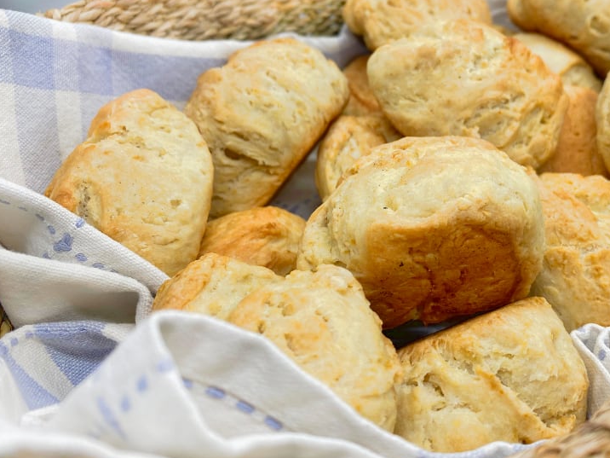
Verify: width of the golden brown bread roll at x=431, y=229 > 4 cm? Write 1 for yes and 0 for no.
1
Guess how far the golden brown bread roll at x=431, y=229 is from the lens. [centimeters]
34.0 cm
